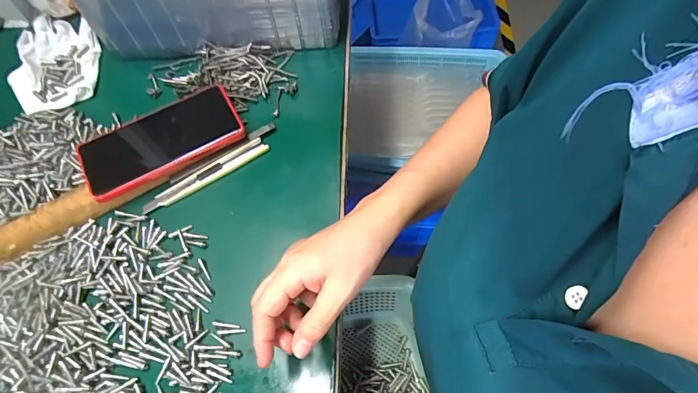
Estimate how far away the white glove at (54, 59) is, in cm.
48.2
